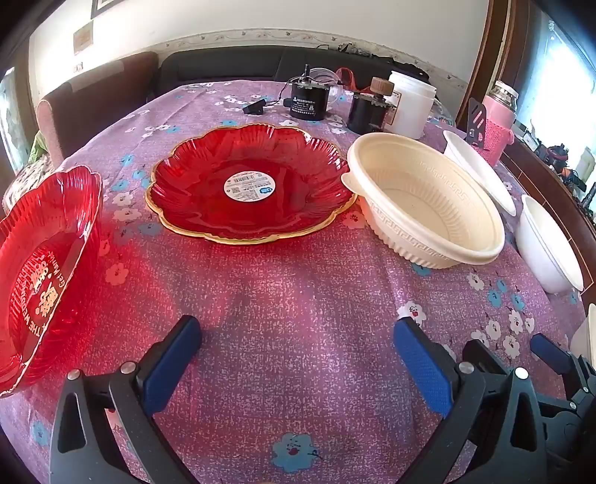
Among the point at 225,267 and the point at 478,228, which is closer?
the point at 225,267

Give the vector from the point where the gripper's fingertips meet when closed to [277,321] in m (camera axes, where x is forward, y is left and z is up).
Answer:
(-0.012, 0.010, -0.003)

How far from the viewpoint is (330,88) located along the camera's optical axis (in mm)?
288

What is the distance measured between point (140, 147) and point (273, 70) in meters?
1.214

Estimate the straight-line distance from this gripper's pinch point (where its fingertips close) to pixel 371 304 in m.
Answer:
0.045

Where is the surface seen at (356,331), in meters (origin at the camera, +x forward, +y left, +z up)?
(0.119, -0.033, -0.045)

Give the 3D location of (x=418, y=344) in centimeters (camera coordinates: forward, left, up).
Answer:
(8.1, -5.1, -4.0)

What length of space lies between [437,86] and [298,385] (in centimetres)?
192.7

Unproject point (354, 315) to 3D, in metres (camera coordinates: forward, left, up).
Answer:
(0.125, -0.032, -0.037)

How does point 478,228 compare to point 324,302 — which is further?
point 478,228

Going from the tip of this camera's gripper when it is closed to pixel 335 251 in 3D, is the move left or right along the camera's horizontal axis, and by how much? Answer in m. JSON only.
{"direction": "right", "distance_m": 0.026}

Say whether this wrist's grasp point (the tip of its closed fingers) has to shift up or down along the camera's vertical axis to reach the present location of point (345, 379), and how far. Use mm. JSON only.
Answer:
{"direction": "down", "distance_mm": 30}

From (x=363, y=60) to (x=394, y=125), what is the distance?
1.141 meters

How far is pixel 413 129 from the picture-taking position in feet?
0.987

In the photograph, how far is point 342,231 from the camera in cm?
16.5

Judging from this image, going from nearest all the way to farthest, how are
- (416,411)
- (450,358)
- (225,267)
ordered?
(450,358), (416,411), (225,267)

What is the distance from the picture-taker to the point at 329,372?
104mm

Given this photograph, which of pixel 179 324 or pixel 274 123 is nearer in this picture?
pixel 179 324

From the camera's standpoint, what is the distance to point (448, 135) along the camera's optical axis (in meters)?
0.202

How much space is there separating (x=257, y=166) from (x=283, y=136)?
41 millimetres

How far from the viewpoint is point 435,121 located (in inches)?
17.96

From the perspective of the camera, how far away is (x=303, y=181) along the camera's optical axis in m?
0.192

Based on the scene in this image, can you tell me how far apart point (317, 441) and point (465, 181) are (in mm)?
240

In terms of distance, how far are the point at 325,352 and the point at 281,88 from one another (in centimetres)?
52.7

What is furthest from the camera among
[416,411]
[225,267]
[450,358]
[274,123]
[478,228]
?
[274,123]

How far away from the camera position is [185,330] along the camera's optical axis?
0.089 metres

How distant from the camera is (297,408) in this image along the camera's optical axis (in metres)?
0.090
